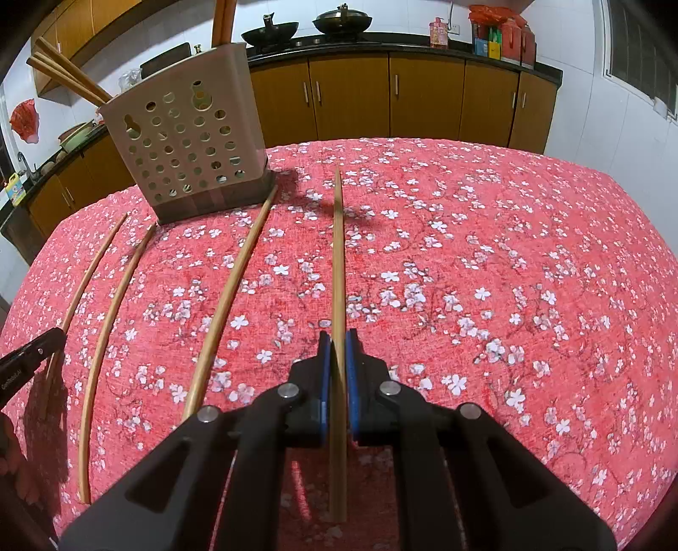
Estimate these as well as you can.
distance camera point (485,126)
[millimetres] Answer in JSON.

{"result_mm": 1161}

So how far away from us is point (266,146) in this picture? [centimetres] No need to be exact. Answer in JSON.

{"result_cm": 121}

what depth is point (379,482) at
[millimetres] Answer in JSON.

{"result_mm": 85}

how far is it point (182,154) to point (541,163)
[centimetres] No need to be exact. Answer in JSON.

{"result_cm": 45}

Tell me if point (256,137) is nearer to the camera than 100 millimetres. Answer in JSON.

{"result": false}

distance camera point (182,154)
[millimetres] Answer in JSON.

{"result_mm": 173}

